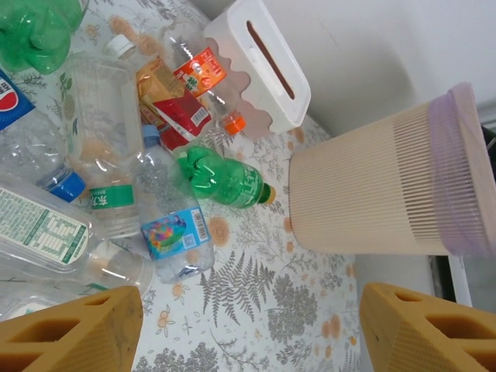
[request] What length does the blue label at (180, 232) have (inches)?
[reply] roughly 2.3 inches
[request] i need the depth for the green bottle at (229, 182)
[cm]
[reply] roughly 36.9 centimeters
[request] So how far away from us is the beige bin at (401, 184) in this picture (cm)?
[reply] roughly 43.0 centimeters
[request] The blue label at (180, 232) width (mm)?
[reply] roughly 37 millimeters
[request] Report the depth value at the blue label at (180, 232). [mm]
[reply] roughly 290 millimeters
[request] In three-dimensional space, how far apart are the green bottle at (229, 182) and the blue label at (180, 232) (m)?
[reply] roughly 0.102 meters
